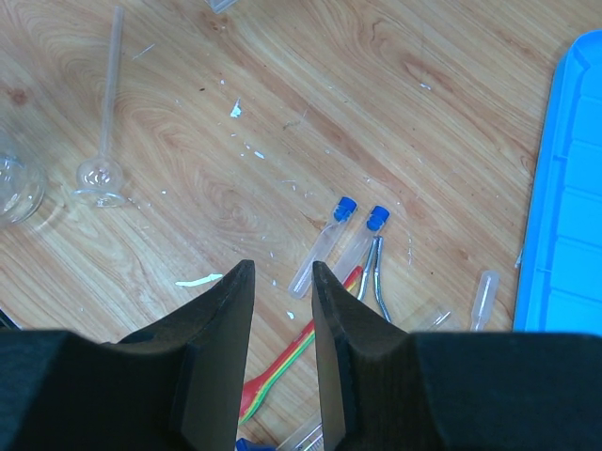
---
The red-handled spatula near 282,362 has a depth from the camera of 10.1 inches.
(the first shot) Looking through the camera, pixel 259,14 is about 12.3 inches away.
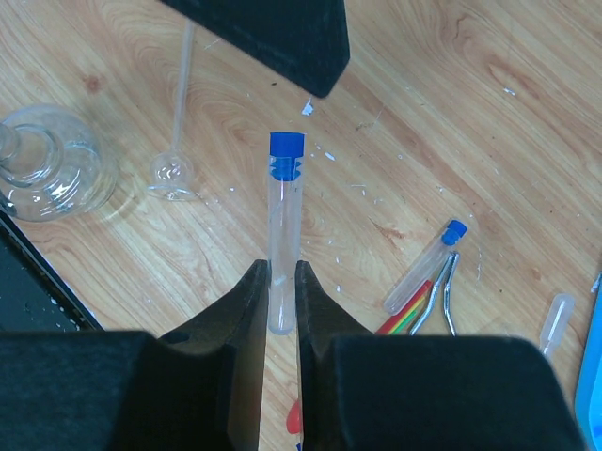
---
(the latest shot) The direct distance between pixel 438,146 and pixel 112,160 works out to 9.8 inches.
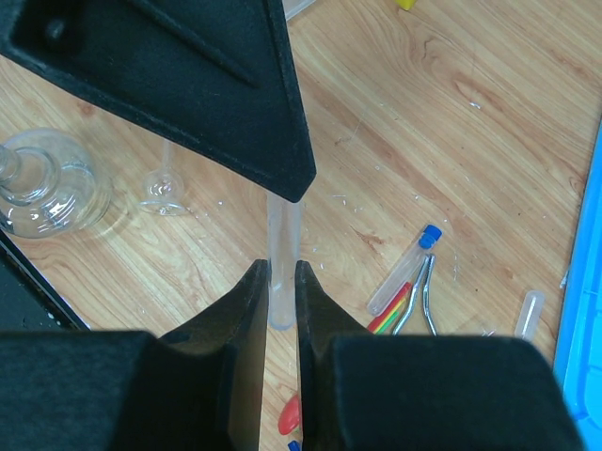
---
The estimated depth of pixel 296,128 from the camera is 4.1 inches.
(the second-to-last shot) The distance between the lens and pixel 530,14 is 11.6 inches.
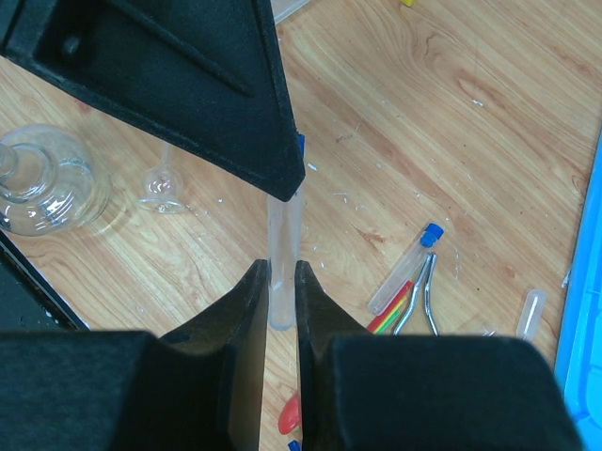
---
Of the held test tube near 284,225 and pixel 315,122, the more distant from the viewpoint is pixel 315,122.
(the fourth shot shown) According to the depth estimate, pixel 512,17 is 12.7 inches from the camera.
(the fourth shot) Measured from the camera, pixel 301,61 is 12.3 inches away.
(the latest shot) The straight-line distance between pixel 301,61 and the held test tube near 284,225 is 9.0 inches.
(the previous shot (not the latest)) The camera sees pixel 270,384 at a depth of 10.7 inches.
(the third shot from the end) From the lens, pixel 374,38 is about 11.5 inches away.
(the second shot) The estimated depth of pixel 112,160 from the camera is 10.8 inches.
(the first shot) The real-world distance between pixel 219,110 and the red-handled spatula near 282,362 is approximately 7.9 inches.
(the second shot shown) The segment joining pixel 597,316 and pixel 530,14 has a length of 9.5 inches.
